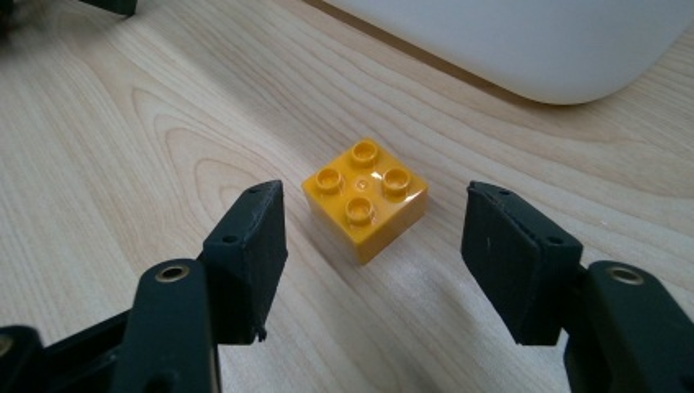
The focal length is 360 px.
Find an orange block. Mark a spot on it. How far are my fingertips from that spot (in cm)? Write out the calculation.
Where the fingertips would meet: pixel (374, 217), depth ≈ 11.2 cm
Orange block: pixel (365, 192), depth ≈ 12.0 cm
Ahead = object depth - fingertip depth = 12.0 - 11.2 = 0.8 cm
Right of the fingertips ≈ -0.2 cm
Down from the fingertips ≈ -0.8 cm
Total distance = √(ahead² + right² + down²) = √(0.8² + (-0.2)² + (-0.8)²) = 1.1 cm
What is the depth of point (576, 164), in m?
0.14
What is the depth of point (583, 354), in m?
0.07
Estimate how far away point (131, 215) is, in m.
0.15
